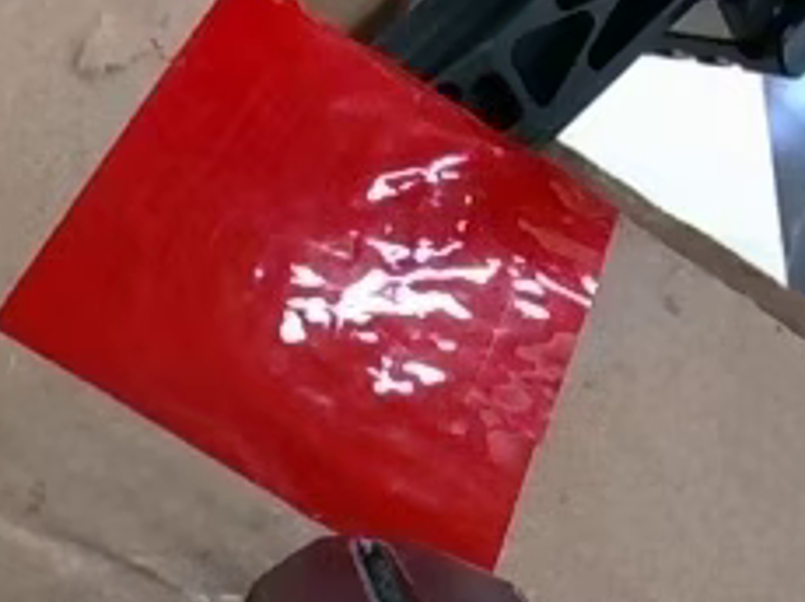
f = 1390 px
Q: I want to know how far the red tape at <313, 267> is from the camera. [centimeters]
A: It's 12 cm away.
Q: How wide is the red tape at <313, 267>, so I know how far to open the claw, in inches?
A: Something like 2 in.
